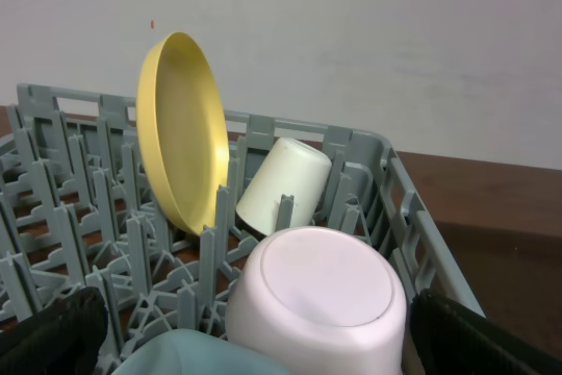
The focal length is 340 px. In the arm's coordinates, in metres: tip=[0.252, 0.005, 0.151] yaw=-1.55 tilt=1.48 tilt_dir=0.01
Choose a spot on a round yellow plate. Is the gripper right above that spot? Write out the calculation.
Round yellow plate: pixel (165, 92)
Going straight down, the gripper lands: below the image
Error right in the image: about -0.079 m
Error up in the image: about 0.236 m
Image right, in the arm's axes = (cos(yaw), sin(yaw)) = (cos(-1.55), sin(-1.55)) = (0.021, -1.000)
Image up, in the arm's axes = (-sin(yaw), cos(yaw)) = (1.000, 0.021)
Move = error right * image right + error up * image up = -0.079 * (0.021, -1.000) + 0.236 * (1.000, 0.021) = (0.234, 0.084) m
Target = tip + move = (0.252, 0.005) + (0.234, 0.084) = (0.486, 0.089) m
Length of the move = sqrt(0.234^2 + 0.084^2) = 0.249 m
Lined up (within 0.02 m)? 0.249 >= 0.02, so no
